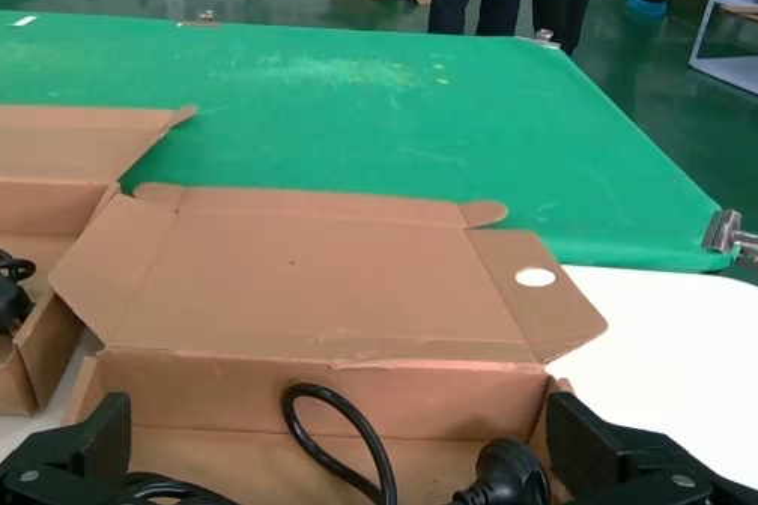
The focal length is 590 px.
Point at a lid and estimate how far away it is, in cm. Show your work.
Position in the image: (205, 271)
Edges: (60, 263), (579, 291)
Size in pixels = √((579 - 60)² + (291 - 263)²) = 520 px
True size ≈ 31.7 cm
Distance = focal length × true size / size in pixels = 590 × 31.7 / 520 = 36.0 cm
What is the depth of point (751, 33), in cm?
344.7
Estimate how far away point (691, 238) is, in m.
0.471
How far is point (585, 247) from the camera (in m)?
0.464
